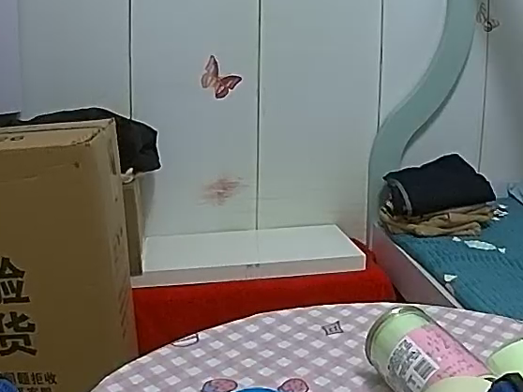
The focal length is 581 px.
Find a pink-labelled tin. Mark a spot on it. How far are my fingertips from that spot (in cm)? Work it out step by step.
Where the fingertips would meet: pixel (247, 369), depth: about 13.1 cm
Pink-labelled tin: pixel (422, 354), depth: about 43.6 cm
Ahead = object depth - fingertip depth = 43.6 - 13.1 = 30.5 cm
Right of the fingertips: about 13.8 cm
Down from the fingertips: about 7.3 cm
Total distance = sqrt(ahead^2 + right^2 + down^2) = sqrt(30.5^2 + 13.8^2 + 7.3^2) = 34.3 cm
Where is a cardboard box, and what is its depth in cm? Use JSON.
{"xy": [13, 255], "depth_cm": 109.5}
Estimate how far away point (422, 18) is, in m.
1.789
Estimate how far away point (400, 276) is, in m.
1.694
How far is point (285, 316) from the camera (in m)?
0.640
